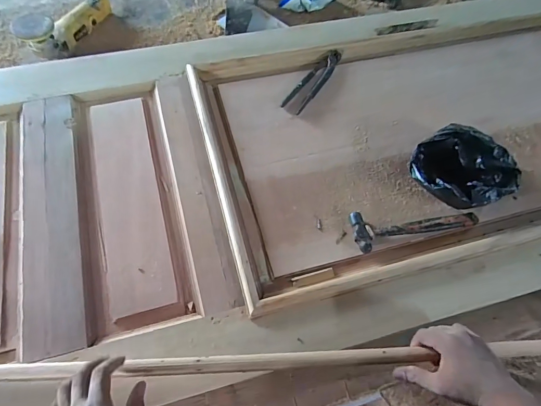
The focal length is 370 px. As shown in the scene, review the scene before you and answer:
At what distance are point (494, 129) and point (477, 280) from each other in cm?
38.7

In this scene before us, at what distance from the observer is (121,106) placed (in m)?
0.819

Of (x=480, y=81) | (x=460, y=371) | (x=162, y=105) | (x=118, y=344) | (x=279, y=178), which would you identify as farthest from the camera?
(x=480, y=81)

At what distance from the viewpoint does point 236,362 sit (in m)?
0.551

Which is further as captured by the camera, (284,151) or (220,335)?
(284,151)

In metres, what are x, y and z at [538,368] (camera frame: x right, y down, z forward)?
(1.059, 0.657, 1.450)

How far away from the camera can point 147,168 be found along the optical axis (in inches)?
29.66

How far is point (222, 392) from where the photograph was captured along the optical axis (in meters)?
0.632

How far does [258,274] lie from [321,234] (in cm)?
14.2

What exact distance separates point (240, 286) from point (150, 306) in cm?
15.6

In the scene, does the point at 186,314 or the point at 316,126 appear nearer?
the point at 186,314

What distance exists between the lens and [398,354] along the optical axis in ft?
1.808

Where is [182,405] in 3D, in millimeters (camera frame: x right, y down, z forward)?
(-150, 343, 616)

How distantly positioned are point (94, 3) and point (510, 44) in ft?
3.884

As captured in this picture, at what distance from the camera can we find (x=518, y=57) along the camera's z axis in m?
1.013

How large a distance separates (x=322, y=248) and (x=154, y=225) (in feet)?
1.041

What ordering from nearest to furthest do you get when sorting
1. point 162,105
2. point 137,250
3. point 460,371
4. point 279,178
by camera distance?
1. point 460,371
2. point 137,250
3. point 279,178
4. point 162,105

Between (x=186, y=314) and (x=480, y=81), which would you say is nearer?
(x=186, y=314)

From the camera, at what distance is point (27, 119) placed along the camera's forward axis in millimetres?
782

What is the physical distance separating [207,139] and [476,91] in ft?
2.166

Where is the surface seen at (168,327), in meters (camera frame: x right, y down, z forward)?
(-0.165, 0.201, 0.587)

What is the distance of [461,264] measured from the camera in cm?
68.1

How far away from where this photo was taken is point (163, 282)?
638mm
